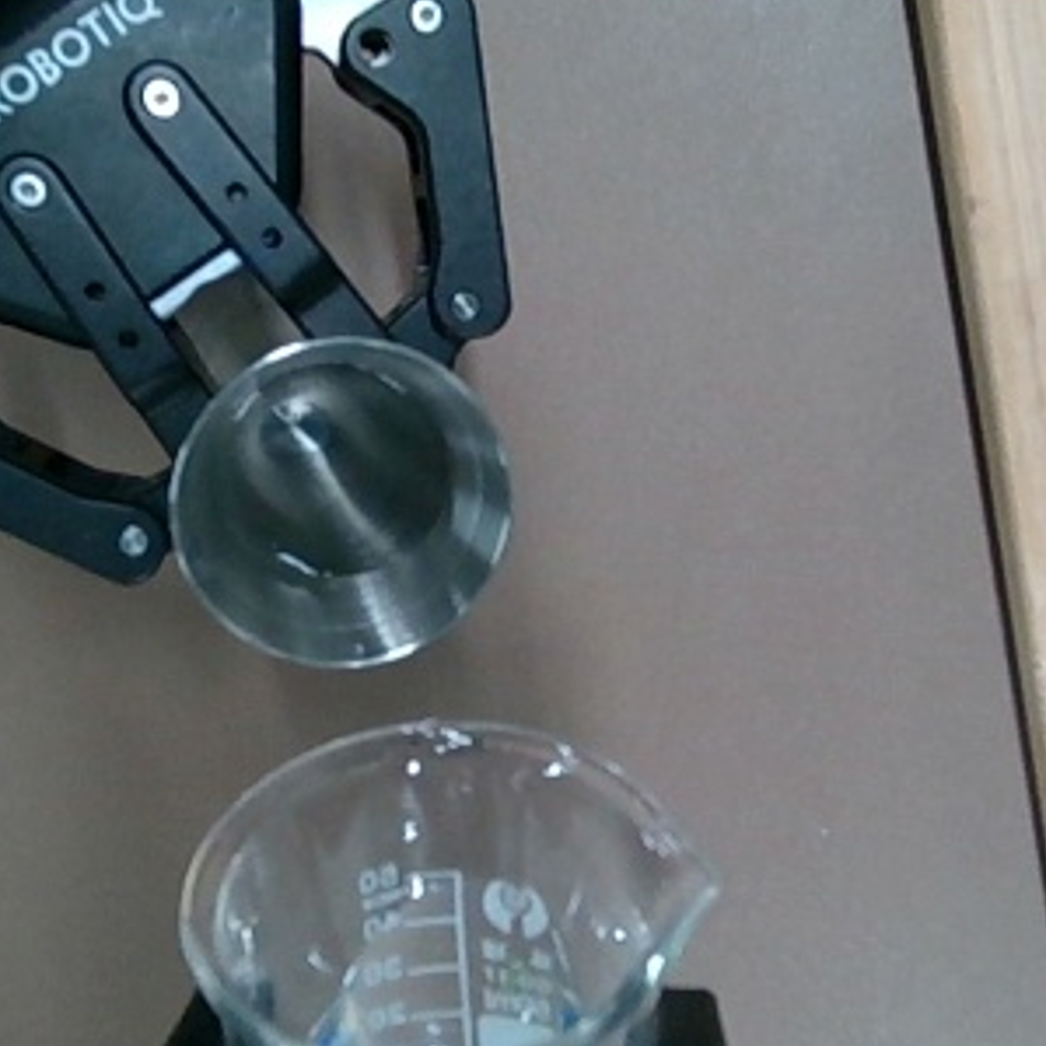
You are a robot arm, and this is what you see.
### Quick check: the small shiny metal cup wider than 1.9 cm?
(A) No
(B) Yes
B

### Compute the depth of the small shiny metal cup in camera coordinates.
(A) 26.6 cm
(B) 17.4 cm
B

